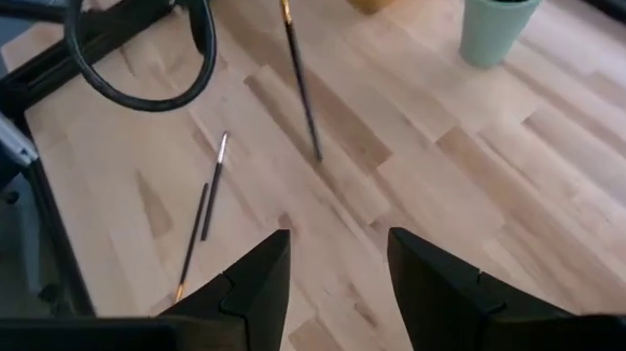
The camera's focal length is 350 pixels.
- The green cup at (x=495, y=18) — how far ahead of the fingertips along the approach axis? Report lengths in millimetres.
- 301 millimetres
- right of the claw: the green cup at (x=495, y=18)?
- Yep
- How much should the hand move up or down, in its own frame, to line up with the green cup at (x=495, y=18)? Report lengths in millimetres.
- 88 millimetres up
